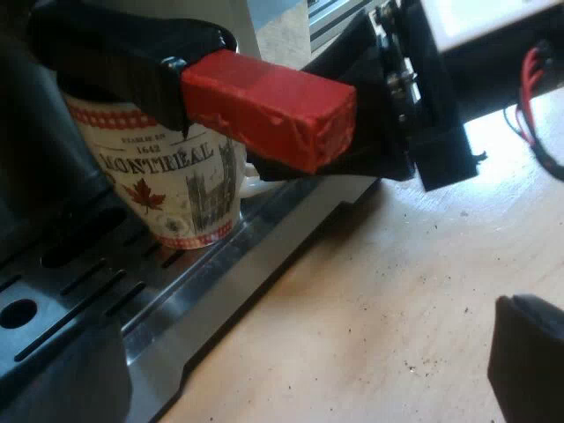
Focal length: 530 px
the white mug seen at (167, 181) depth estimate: 24.6 cm
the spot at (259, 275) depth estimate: 30.7 cm
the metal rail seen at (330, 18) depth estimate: 58.5 cm
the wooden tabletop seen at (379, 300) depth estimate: 32.3 cm
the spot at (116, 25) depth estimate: 16.5 cm
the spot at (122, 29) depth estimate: 16.3 cm
